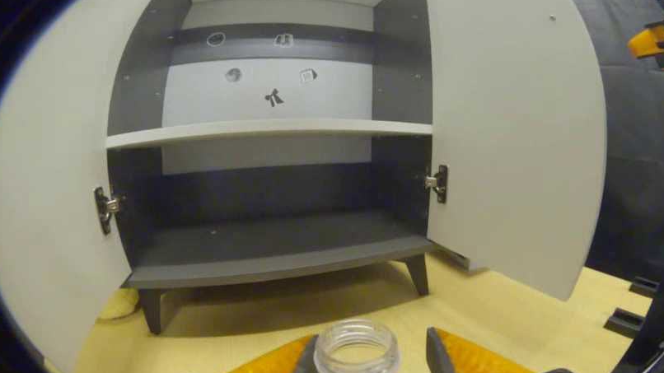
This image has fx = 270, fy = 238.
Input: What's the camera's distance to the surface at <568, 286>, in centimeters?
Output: Roughly 16.9 cm.
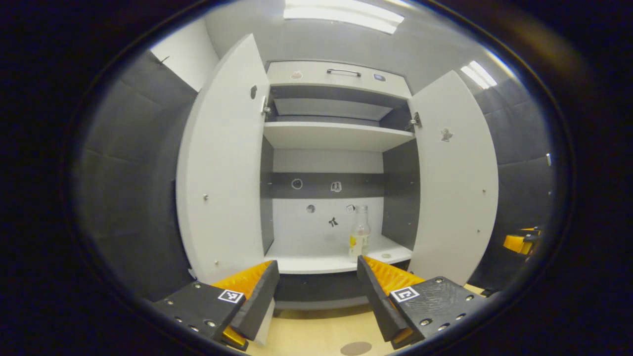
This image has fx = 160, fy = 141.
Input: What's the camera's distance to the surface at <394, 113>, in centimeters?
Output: Roughly 56.4 cm.
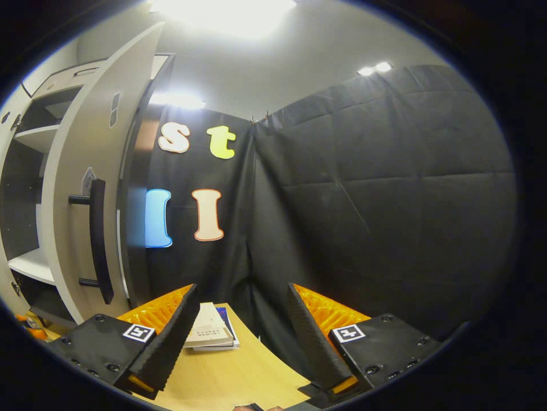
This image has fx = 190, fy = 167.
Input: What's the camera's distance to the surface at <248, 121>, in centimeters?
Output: Roughly 127.0 cm.
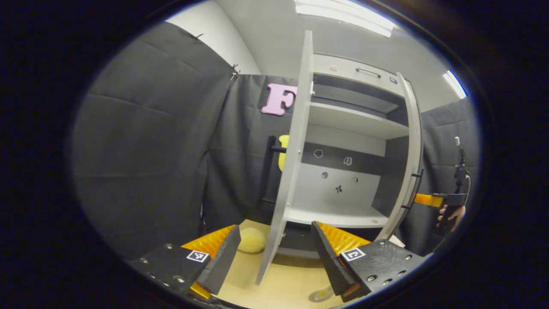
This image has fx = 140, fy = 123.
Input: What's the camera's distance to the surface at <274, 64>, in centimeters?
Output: Roughly 212.5 cm.
